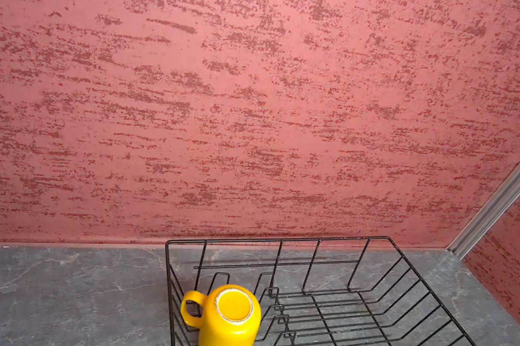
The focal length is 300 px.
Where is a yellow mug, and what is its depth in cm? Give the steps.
Position in the image: (227, 325)
Edge pixels: (198, 338), (260, 308)
Apparent size = sqrt((260 - 198)^2 + (338 - 308)^2) = 69 px
Real size ≈ 9.2 cm
Depth = focal length * real size / apparent size = 300 * 9.2 / 69 = 40.0 cm
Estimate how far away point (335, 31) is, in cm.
44.2
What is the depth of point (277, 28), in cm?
42.6
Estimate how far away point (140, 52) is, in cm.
41.5
